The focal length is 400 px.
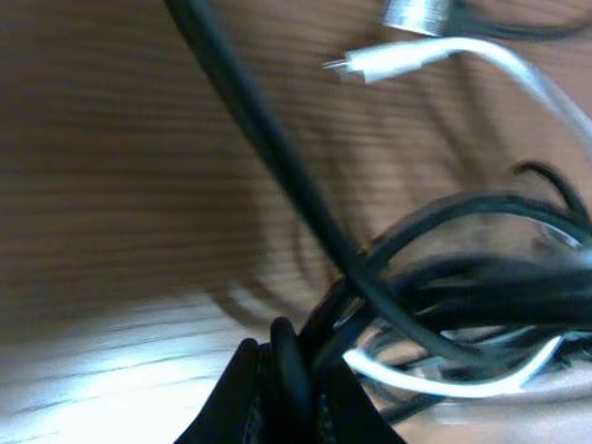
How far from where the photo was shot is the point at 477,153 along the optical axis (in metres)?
0.159

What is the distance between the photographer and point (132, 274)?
10.5 cm

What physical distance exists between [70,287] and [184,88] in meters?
0.058

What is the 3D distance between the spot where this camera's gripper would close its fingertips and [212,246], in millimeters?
39

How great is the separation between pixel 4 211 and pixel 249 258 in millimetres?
62

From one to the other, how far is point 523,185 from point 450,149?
4.7 centimetres

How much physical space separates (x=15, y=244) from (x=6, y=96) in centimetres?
3.3

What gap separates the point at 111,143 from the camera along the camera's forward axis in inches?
3.86

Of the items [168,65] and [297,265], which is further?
[297,265]

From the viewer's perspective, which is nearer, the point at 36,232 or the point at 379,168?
the point at 36,232

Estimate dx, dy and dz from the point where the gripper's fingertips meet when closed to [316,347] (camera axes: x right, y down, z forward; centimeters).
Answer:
(0.7, -0.7, -0.9)

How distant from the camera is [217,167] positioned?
11.1 cm

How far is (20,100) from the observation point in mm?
88

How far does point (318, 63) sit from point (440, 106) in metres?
0.053

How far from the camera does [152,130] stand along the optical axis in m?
0.102

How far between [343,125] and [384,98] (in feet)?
0.062

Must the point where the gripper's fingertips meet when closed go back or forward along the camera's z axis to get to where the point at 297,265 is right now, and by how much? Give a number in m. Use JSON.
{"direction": "forward", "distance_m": 0.032}

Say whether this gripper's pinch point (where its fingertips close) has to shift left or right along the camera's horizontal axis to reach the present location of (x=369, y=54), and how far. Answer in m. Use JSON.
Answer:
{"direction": "right", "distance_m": 0.026}

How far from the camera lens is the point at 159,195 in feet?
0.345

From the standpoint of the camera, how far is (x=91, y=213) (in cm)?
9.8

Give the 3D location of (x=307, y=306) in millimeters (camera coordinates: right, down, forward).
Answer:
(4, 28, 132)

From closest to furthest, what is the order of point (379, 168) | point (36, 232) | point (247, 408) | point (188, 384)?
point (247, 408) < point (36, 232) < point (188, 384) < point (379, 168)

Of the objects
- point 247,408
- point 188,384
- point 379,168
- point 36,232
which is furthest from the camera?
point 379,168

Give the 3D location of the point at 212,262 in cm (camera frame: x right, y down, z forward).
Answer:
(-2.4, 1.1, 11.4)

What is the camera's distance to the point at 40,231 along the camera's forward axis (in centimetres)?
9.3

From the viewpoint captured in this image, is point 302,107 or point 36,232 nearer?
point 36,232

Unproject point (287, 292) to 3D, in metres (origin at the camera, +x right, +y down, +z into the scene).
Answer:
(-0.003, 0.023, 0.128)
